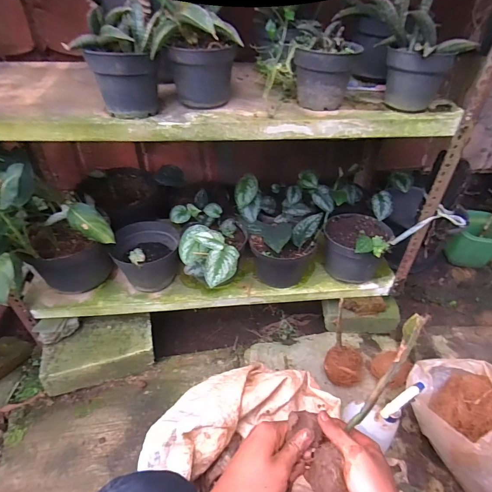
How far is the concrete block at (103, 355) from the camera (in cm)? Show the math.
Edges: (39, 367), (152, 336)
Physical size ≈ 31.1 cm
Apparent size = √((152 − 39)² + (367 − 336)²) = 117 px
Focal length ≈ 340 px
Distance from the camera = focal length × physical size / apparent size = 340 × 31.1 / 117 = 90.4 cm
